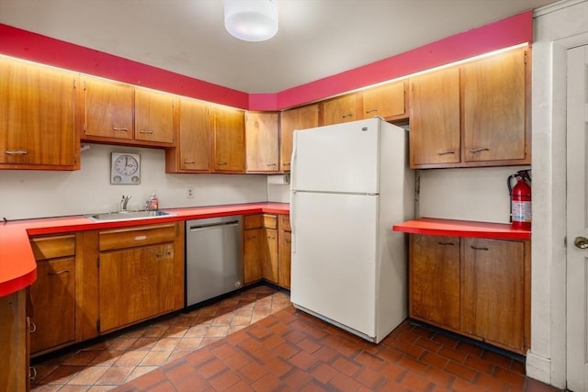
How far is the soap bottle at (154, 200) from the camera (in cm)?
297.7
